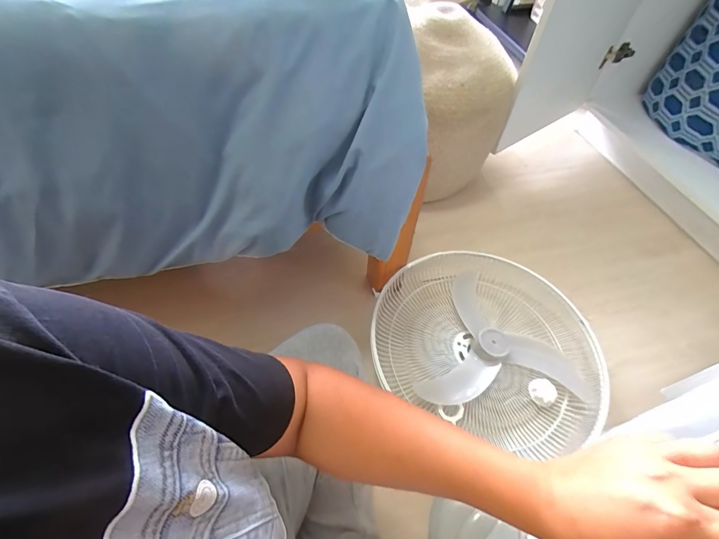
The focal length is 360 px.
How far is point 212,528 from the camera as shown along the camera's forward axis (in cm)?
21.2

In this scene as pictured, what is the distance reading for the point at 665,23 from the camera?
100.1 centimetres

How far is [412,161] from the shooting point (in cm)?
47.6

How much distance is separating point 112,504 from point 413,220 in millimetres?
573

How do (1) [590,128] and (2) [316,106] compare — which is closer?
(2) [316,106]

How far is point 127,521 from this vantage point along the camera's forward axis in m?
0.166

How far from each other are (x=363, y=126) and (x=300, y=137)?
0.264 ft

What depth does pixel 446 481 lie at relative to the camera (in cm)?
27.6

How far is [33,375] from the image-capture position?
5.73 inches

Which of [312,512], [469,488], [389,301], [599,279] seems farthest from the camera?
[599,279]

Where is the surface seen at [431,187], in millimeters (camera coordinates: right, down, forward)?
(192, -216, 950)

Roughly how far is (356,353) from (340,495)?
207 mm

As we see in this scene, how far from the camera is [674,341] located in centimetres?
77.7

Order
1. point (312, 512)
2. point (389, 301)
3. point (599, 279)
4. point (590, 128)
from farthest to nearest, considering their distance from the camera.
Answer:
point (590, 128), point (599, 279), point (389, 301), point (312, 512)

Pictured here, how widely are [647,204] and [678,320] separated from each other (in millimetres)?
379

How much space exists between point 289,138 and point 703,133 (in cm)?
111.8

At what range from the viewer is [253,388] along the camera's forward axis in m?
0.266

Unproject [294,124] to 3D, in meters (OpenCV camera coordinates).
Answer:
(-0.078, -0.173, 0.426)

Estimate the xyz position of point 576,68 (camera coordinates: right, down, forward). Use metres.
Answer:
(0.557, -0.515, 0.920)

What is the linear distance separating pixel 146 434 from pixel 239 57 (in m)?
0.365

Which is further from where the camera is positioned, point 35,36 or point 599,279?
point 599,279

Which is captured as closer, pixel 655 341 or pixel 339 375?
pixel 339 375

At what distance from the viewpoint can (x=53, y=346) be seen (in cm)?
15.2
